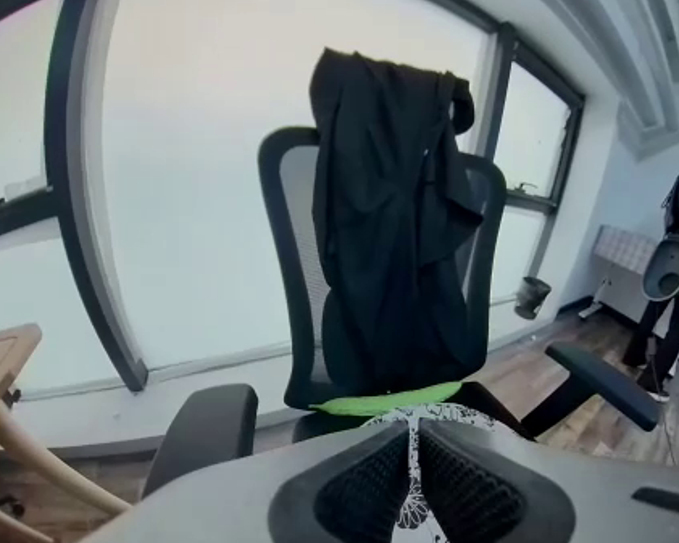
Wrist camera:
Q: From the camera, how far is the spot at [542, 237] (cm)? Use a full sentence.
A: The camera is separated from the spot at [542, 237] by 143.6 centimeters.
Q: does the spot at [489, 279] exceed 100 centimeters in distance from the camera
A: No
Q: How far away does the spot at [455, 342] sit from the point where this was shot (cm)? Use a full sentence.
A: The distance between the lens and the spot at [455, 342] is 46.4 centimeters.
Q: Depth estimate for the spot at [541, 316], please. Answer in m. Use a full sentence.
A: Measured from the camera, the spot at [541, 316] is 1.410 meters away.
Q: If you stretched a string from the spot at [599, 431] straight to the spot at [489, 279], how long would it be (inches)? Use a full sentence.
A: Between the spot at [599, 431] and the spot at [489, 279], the distance is 45.1 inches.
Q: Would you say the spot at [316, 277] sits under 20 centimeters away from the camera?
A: No
